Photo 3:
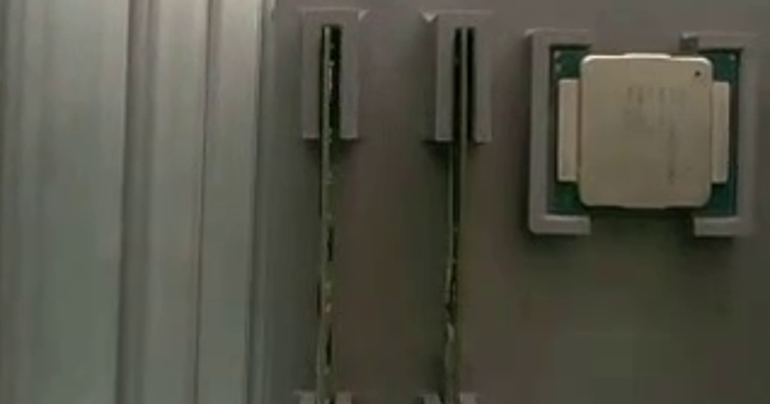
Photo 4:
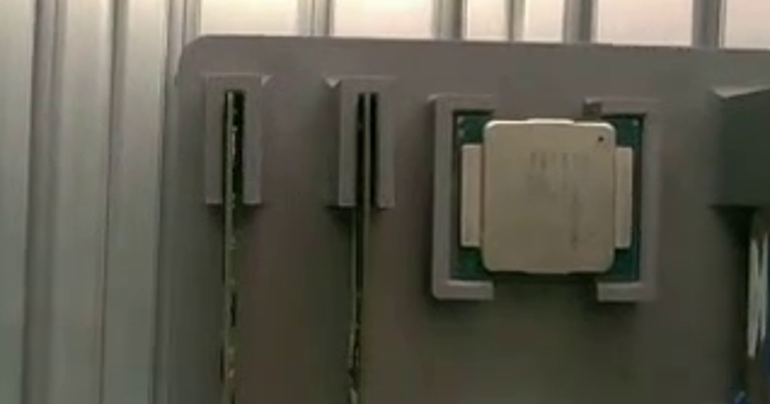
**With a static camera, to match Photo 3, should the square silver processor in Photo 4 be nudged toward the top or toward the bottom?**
toward the top

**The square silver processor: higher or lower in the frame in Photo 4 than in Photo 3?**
lower

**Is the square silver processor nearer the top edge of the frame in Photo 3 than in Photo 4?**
yes

